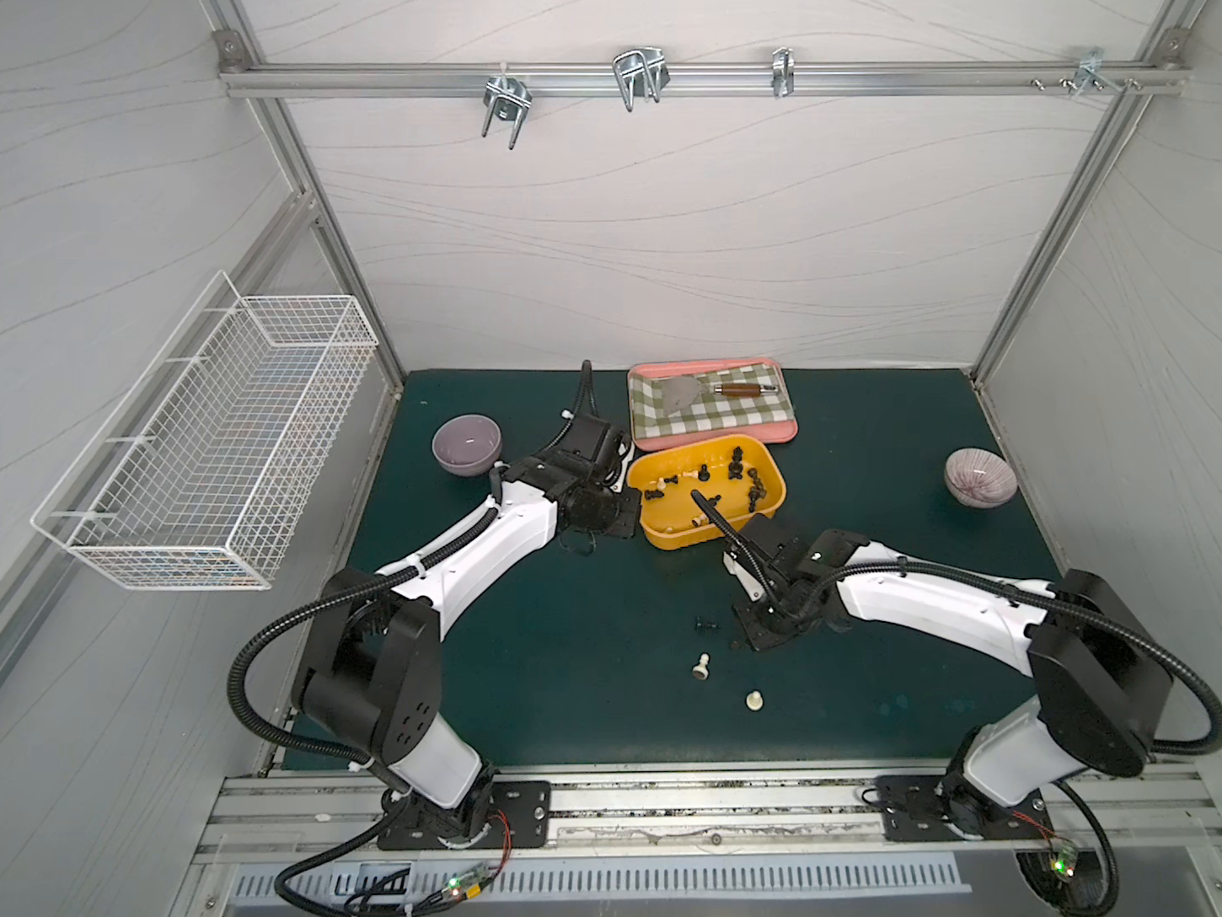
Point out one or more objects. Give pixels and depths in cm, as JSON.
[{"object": "aluminium crossbar rail", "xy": [238, 79], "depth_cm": 78.1}, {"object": "purple bowl", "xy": [468, 444], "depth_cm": 107.8}, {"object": "metal bracket", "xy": [1090, 72], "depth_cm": 77.8}, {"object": "white wire basket", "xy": [203, 469], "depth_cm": 69.6}, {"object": "pink tray", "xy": [670, 404], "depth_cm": 117.6}, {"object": "pink patterned bowl", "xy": [975, 477], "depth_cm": 106.0}]
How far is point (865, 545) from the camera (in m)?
0.616
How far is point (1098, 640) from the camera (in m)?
0.497
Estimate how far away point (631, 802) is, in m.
0.766
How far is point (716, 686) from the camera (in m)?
0.858
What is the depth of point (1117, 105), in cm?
86.4
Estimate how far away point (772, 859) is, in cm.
72.7
